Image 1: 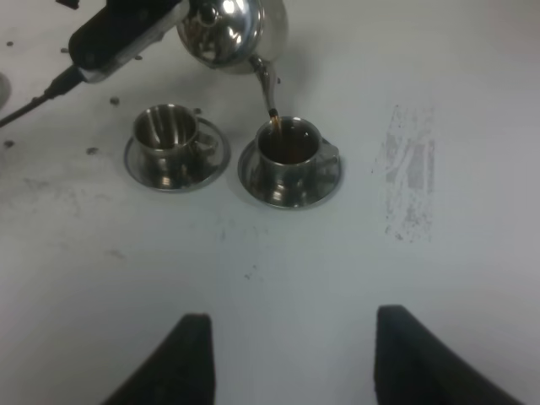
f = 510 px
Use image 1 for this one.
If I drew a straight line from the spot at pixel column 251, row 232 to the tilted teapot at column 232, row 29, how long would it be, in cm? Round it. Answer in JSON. {"result_cm": 16}
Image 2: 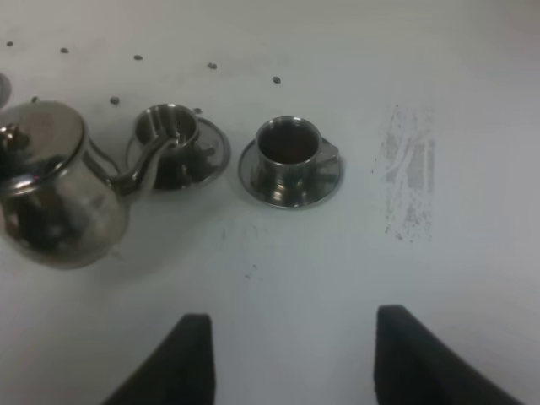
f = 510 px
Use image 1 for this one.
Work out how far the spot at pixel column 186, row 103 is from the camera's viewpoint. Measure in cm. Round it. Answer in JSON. {"result_cm": 52}
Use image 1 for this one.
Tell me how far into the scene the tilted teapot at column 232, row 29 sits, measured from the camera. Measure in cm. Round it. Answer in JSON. {"result_cm": 37}
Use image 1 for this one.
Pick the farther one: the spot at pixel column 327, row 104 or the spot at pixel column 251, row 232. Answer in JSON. {"result": "spot at pixel column 327, row 104"}
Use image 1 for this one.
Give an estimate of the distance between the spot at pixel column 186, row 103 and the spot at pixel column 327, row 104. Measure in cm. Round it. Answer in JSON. {"result_cm": 15}
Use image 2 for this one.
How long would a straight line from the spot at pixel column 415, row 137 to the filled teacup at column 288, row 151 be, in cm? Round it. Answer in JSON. {"result_cm": 13}
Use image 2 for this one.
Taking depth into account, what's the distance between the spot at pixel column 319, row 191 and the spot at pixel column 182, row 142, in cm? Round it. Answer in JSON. {"result_cm": 13}
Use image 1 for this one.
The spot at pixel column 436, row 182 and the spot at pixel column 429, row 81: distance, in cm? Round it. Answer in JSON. {"result_cm": 14}
